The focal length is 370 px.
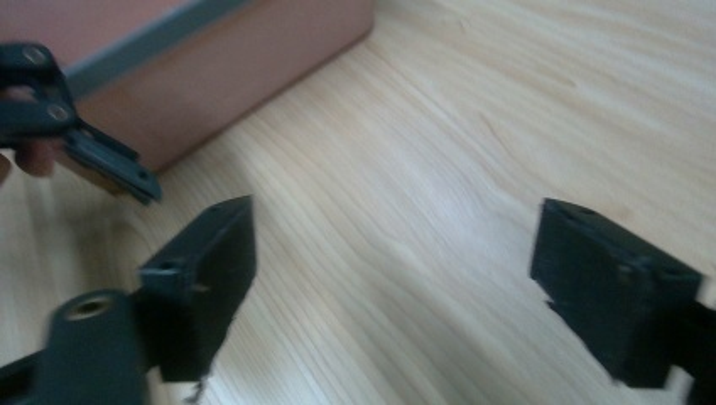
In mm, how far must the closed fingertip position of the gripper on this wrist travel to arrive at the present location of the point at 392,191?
105

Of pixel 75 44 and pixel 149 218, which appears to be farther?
pixel 75 44

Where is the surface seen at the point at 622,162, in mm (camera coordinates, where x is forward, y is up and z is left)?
(198, 21, -144)

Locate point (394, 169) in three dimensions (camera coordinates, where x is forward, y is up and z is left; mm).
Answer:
(224, 20, -22)

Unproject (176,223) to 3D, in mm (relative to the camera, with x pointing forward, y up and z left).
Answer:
(233, -14, 115)

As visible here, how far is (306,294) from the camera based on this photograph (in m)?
0.193

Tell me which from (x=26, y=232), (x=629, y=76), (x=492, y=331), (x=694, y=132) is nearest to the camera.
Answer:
(x=492, y=331)

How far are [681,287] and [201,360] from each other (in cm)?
8.5

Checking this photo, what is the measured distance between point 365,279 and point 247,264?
0.108m

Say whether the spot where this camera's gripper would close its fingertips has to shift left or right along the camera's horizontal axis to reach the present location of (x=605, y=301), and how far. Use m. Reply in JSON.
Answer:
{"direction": "right", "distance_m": 0.040}

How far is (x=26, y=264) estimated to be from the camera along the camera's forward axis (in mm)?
236

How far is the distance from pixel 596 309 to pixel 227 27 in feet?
0.748

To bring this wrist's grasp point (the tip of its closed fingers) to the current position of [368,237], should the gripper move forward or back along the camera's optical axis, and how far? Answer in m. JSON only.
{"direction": "forward", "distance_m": 0.091}

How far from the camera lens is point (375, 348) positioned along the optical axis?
173 millimetres

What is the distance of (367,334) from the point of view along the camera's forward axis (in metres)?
0.177

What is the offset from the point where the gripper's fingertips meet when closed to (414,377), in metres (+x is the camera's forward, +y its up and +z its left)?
(0.051, -0.072, -0.017)

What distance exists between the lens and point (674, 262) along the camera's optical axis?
0.064 meters

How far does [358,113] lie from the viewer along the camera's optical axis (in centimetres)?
25.3

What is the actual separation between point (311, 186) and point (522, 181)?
0.404 ft

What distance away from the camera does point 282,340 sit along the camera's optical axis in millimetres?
183

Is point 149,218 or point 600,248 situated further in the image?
point 149,218

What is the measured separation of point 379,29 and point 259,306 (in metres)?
0.232

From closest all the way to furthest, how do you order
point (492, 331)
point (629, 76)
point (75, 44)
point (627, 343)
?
point (627, 343) < point (492, 331) < point (629, 76) < point (75, 44)

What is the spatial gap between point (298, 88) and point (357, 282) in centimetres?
16.1

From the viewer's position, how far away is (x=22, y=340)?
20.8 centimetres

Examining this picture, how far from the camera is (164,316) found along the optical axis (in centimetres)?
6.5
